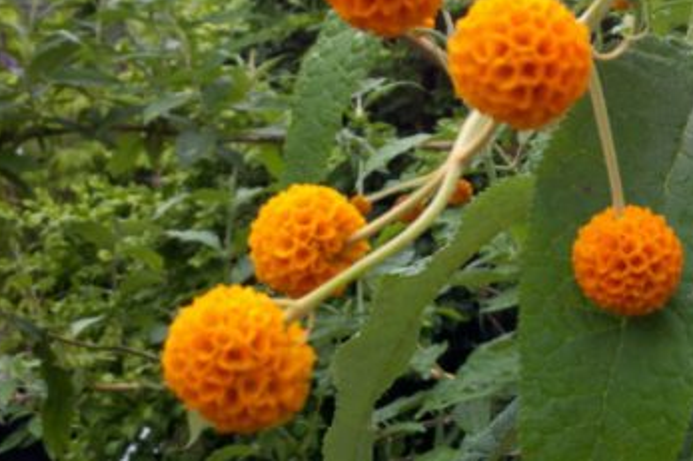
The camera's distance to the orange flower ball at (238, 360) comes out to 296 millimeters.
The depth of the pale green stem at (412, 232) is 284 millimeters.
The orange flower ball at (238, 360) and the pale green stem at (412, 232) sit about 39 millimeters from each other.
